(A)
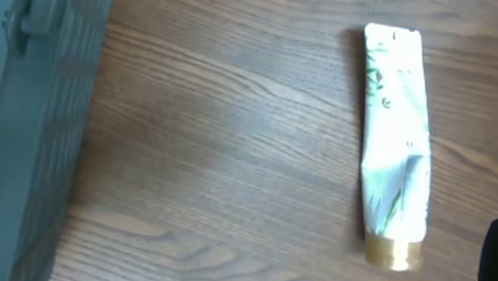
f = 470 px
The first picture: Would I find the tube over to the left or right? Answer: Right
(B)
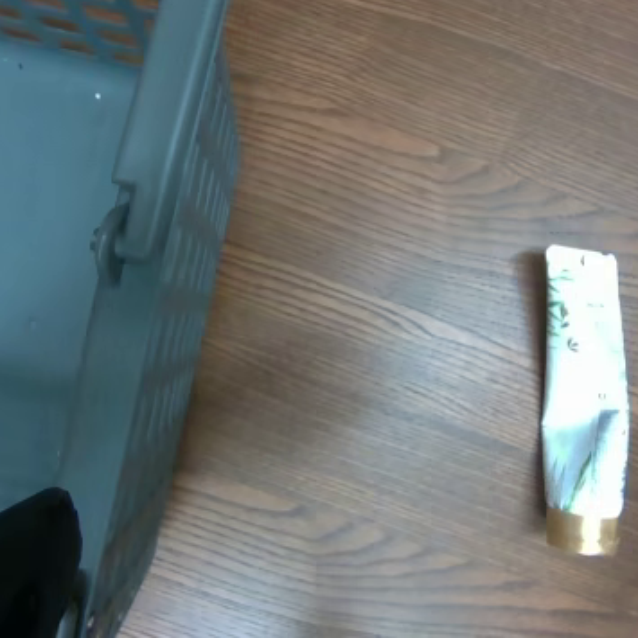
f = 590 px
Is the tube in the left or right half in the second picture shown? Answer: Right
